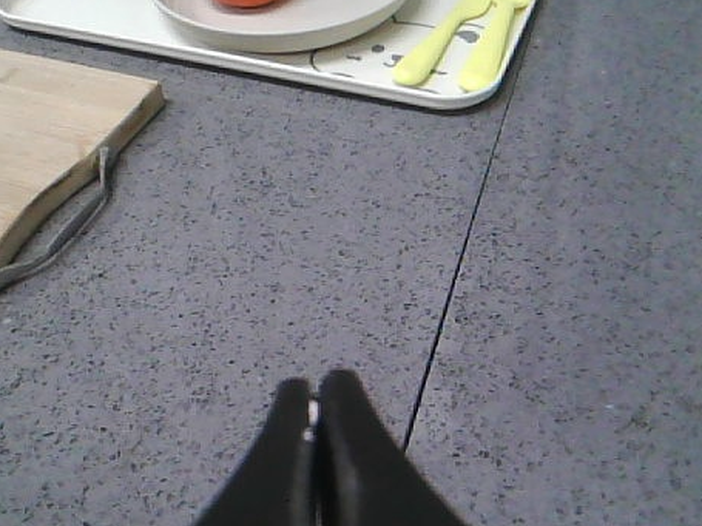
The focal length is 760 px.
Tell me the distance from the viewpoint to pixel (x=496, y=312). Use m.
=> 0.353 meters
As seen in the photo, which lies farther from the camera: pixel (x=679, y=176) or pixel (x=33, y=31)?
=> pixel (x=33, y=31)
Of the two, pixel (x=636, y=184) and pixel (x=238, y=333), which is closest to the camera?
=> pixel (x=238, y=333)
